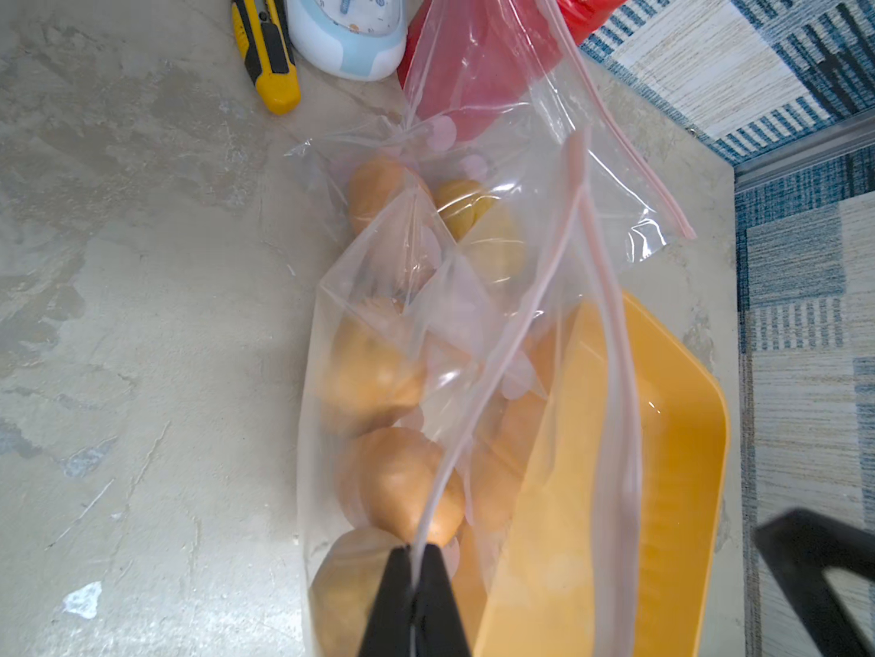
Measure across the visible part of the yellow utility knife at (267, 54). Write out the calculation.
True size ≈ 3.4 cm
Edges: (243, 59), (291, 51)
Size in the image = √((291 − 243)² + (59 − 51)²) = 49 px
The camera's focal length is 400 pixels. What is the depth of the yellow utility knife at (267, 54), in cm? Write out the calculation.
Distance from the camera = focal length × true size ÷ size in the image = 400 × 3.4 ÷ 49 = 27.8 cm
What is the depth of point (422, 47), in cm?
31.2
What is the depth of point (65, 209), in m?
0.23
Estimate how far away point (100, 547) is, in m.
0.22
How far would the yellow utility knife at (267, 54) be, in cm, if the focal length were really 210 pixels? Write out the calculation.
Distance from the camera = focal length × true size ÷ size in the image = 210 × 3.4 ÷ 49 = 14.6 cm
